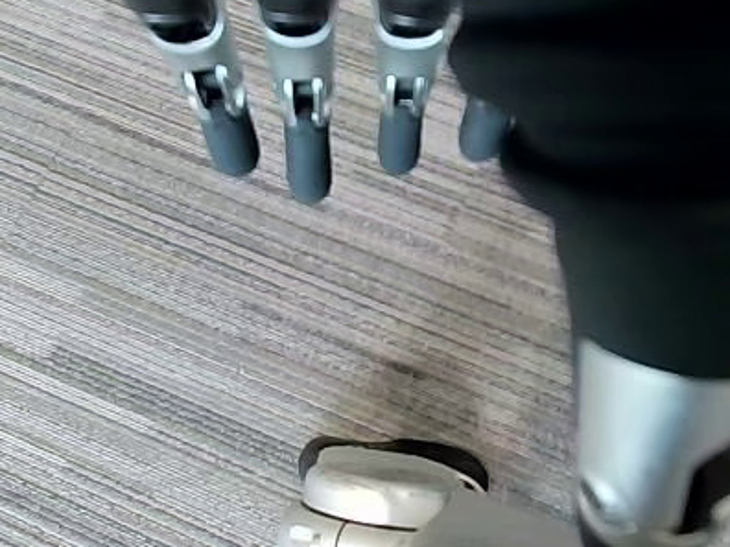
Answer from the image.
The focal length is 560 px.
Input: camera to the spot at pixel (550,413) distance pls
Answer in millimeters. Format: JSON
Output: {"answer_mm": 562}
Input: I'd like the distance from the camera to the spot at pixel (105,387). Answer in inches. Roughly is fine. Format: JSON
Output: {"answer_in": 23}
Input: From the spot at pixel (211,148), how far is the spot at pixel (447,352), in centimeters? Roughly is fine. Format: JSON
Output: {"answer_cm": 45}
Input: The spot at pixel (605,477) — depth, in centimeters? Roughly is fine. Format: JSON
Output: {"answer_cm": 8}
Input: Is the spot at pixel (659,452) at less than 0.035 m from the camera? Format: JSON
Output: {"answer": false}
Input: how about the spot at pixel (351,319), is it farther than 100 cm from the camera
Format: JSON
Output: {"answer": false}
